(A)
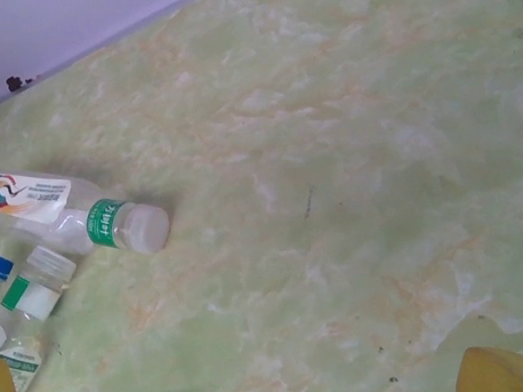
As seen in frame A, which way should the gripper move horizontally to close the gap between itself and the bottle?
left
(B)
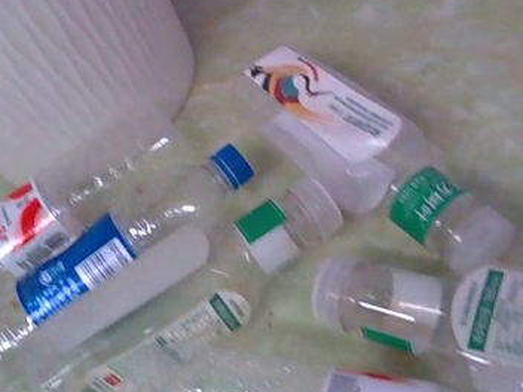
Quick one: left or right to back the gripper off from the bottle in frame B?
left
